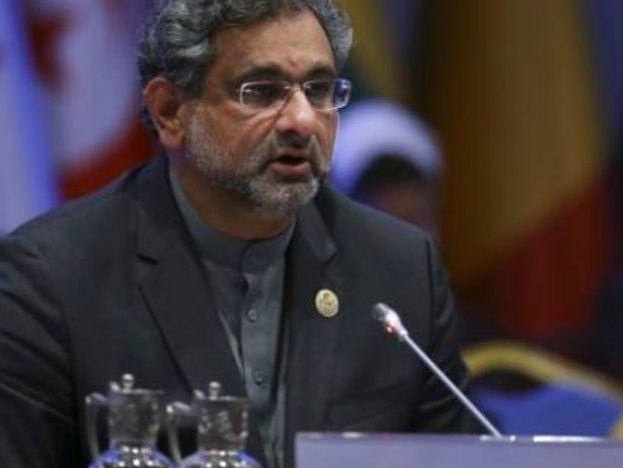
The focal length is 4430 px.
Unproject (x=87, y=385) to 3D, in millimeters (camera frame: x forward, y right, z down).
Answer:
(6708, -340, 229)

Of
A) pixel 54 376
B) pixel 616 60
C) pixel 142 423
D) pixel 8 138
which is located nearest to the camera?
pixel 142 423

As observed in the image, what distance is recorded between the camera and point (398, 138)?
12152 millimetres

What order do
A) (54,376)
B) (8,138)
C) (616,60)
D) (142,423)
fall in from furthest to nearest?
(616,60) > (8,138) > (54,376) > (142,423)

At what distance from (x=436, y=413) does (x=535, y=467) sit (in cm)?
219

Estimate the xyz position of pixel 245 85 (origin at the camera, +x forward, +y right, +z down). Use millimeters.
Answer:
(6905, -103, -231)

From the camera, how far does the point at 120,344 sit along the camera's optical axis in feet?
22.2

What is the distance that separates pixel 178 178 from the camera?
7.32 metres

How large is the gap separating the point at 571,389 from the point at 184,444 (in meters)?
3.54

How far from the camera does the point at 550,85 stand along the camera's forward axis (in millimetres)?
13359

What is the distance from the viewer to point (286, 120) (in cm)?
687

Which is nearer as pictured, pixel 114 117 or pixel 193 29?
pixel 193 29

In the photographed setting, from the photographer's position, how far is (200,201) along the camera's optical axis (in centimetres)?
726

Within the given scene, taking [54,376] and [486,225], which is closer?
[54,376]

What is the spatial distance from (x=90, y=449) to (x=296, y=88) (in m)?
1.11

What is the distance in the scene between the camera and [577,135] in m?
13.5

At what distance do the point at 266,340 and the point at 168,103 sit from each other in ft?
1.45

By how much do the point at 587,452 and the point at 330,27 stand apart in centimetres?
202

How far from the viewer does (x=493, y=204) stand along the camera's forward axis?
1354 centimetres

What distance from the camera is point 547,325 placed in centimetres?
1349

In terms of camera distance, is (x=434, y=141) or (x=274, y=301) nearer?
(x=274, y=301)

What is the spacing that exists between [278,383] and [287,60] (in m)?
0.53

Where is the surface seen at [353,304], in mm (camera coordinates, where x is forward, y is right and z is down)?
(7170, 68, 114)
